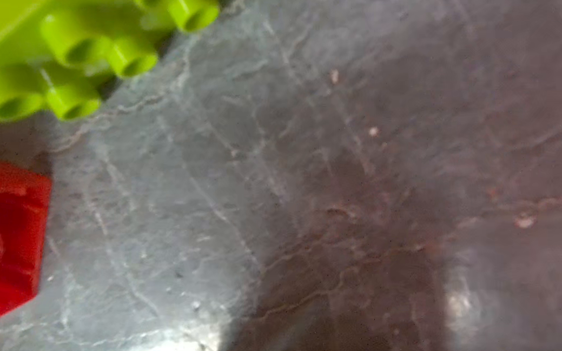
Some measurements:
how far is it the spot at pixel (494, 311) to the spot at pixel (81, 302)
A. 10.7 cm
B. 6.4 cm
A
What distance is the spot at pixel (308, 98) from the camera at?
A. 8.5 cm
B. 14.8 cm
A
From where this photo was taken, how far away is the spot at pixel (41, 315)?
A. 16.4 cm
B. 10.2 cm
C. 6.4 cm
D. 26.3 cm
B
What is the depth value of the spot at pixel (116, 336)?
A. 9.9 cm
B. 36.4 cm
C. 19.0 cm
A
